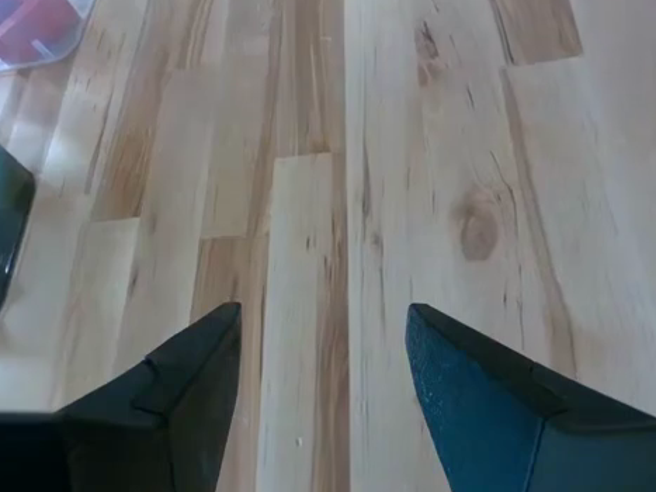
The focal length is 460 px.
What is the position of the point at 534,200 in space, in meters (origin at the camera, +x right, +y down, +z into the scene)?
(0.103, -0.023, 0.238)

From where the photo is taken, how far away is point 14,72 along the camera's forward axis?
14.71 inches

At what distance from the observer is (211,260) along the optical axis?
0.26m

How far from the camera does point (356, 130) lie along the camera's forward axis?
27.6cm

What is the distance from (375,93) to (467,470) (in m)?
0.24

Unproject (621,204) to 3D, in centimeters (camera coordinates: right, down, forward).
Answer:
(14.0, -2.0, 22.8)

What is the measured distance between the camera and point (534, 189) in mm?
240

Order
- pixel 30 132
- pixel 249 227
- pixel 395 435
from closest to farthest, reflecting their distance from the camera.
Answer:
pixel 395 435
pixel 249 227
pixel 30 132

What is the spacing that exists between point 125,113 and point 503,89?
0.26 metres

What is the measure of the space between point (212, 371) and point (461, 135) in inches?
8.79

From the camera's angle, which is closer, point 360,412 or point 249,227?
point 360,412

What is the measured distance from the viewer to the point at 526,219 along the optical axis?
9.22 inches

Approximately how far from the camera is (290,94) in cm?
29.8

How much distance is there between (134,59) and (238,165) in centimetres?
14.8

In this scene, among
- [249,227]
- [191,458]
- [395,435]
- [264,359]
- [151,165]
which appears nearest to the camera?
[191,458]

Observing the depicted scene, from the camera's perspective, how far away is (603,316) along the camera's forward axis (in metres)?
0.21

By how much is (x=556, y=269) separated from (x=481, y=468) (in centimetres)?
16.9

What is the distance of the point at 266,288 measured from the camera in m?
0.25

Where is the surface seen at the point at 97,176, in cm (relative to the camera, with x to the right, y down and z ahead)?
(-16.1, -4.9, 30.5)

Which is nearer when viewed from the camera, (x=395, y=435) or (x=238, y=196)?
(x=395, y=435)

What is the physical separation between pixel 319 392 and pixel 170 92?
237 millimetres

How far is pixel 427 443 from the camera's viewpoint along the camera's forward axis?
0.20 m

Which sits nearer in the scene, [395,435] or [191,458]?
[191,458]
